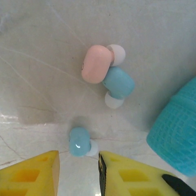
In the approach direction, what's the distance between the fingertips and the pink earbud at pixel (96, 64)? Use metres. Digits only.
0.018
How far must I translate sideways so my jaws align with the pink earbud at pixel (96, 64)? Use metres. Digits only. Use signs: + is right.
0.009
